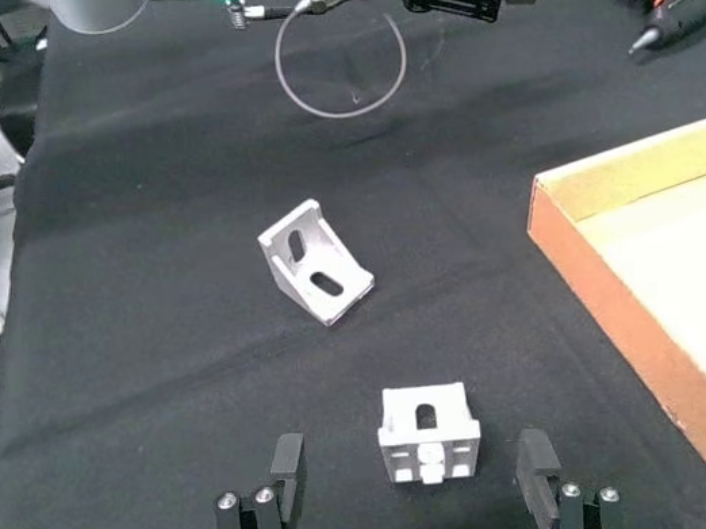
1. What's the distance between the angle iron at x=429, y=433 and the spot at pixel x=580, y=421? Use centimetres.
8
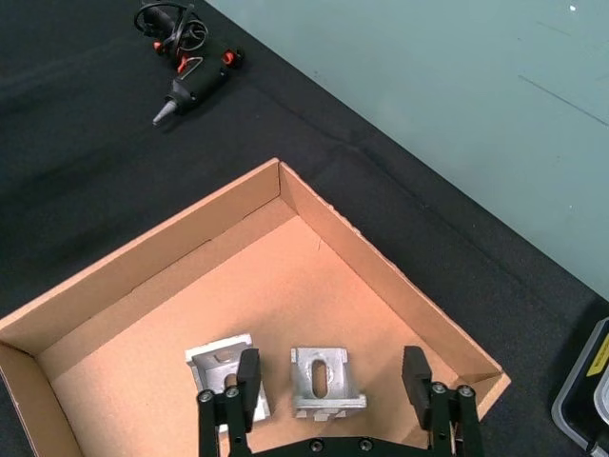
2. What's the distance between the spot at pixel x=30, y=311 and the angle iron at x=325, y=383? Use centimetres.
17
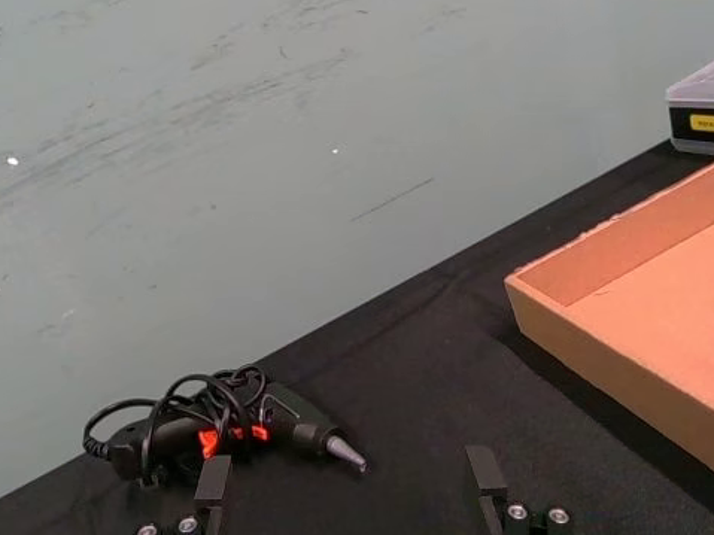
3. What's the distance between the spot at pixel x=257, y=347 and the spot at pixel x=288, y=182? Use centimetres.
21
